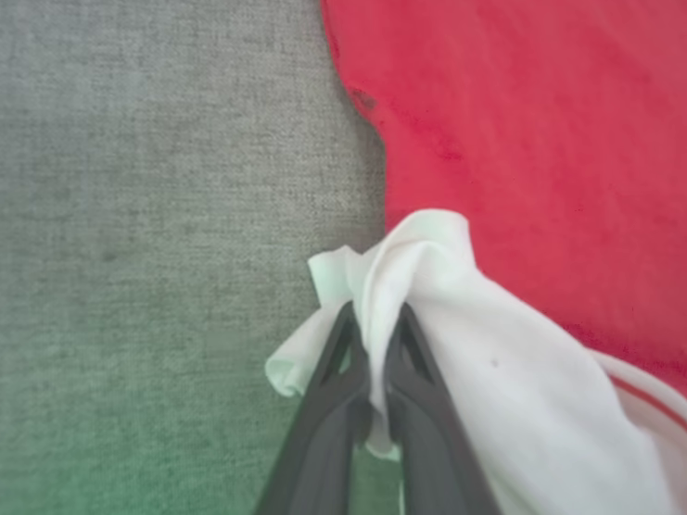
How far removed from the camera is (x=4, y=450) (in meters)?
0.09

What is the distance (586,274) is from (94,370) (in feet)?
0.40

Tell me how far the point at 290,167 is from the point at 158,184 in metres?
0.03

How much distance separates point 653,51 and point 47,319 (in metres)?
0.19

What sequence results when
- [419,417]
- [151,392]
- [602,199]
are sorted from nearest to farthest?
[419,417]
[151,392]
[602,199]

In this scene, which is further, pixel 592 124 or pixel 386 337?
pixel 592 124

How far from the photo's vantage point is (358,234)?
0.348 ft

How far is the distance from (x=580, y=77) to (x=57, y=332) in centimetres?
15.2

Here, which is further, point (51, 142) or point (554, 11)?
point (554, 11)

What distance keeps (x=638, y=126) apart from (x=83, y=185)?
15.3 centimetres

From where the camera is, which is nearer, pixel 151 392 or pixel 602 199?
pixel 151 392

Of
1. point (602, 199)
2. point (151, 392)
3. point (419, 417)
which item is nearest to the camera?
point (419, 417)

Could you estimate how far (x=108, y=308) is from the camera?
0.312 feet

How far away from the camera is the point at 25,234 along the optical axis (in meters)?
0.10

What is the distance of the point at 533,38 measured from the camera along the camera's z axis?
0.13 metres

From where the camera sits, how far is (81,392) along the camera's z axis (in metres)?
0.09

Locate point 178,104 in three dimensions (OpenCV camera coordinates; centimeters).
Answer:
(-3.8, -3.5, 10.5)

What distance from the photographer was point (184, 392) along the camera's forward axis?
0.313 feet

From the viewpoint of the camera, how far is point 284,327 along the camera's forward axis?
0.10m

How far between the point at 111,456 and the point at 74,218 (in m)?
0.05

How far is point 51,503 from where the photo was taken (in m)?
0.09

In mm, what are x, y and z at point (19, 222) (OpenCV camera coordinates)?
(-65, -7, 95)

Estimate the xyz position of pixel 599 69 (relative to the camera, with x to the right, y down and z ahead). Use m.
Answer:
(0.080, -0.059, 0.133)
